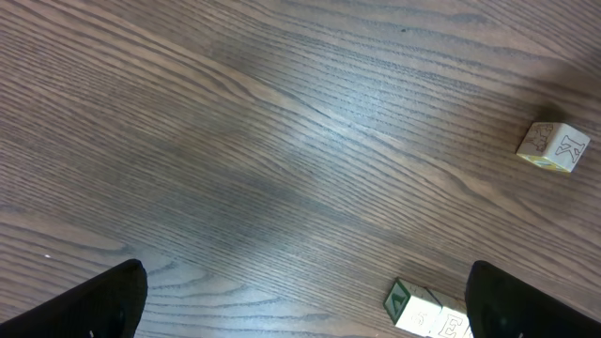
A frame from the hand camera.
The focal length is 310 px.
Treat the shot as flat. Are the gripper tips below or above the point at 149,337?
Above.
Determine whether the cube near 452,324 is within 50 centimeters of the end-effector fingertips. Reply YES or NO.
YES.
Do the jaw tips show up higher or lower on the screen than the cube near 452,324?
Higher.
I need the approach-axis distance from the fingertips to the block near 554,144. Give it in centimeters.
15.0 centimeters.
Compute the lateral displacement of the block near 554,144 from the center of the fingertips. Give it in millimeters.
Right by 197 millimeters.
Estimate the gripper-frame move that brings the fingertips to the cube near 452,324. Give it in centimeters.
Right by 12.5 centimeters; down by 15.4 centimeters; forward by 9.9 centimeters.
